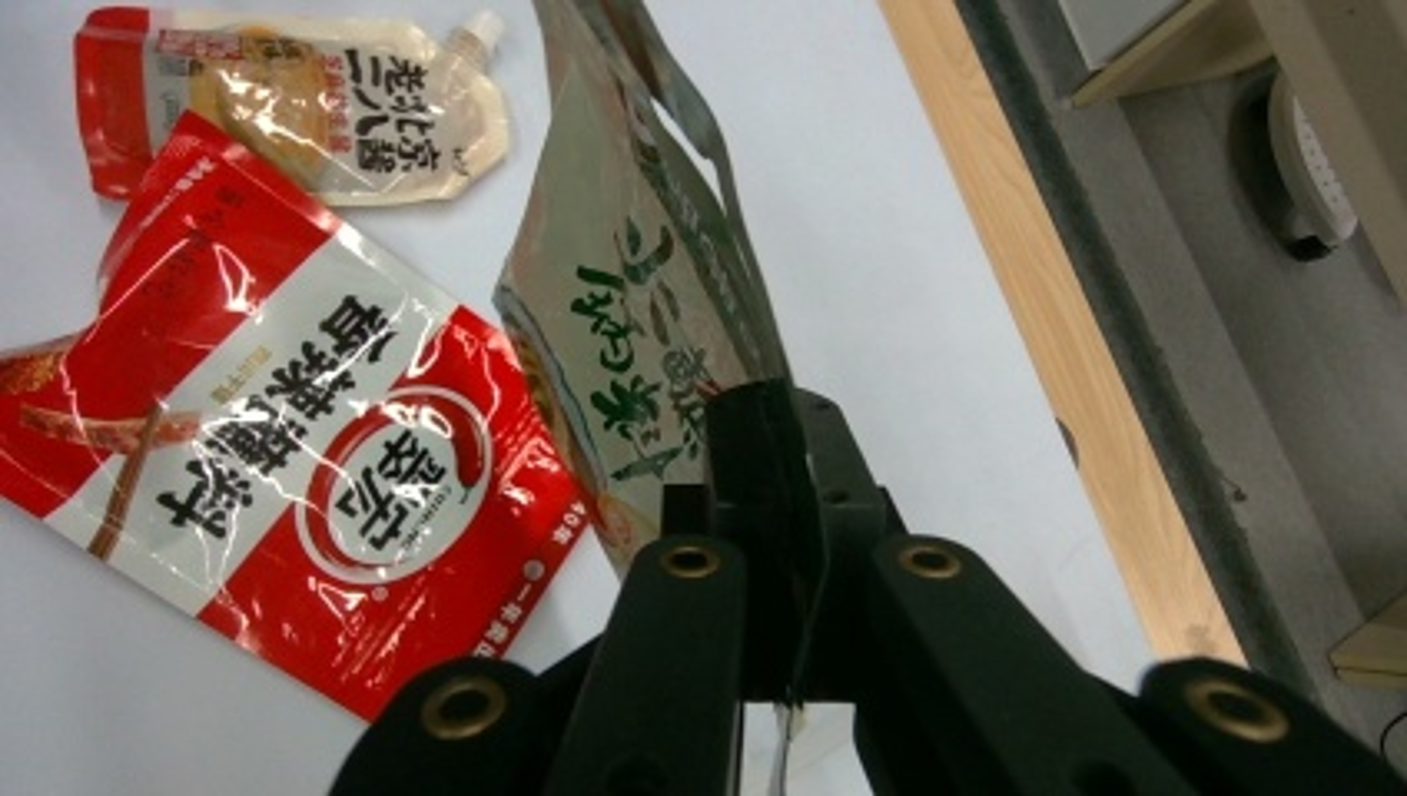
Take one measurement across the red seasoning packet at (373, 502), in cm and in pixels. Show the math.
Actual span: about 18.8 cm
Endpoints: (100, 304), (525, 612)
Apparent span = sqrt((525 - 100)^2 + (612 - 304)^2) = 525 px
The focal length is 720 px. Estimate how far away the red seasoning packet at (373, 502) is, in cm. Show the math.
Distance = focal length * actual span / apparent span = 720 * 18.8 / 525 = 25.8 cm
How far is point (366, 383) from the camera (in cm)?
29.8
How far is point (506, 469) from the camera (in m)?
0.307
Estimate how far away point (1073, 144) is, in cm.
139.5
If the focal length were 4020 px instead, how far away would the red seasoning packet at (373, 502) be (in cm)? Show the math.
Distance = focal length * actual span / apparent span = 4020 * 18.8 / 525 = 144.0 cm
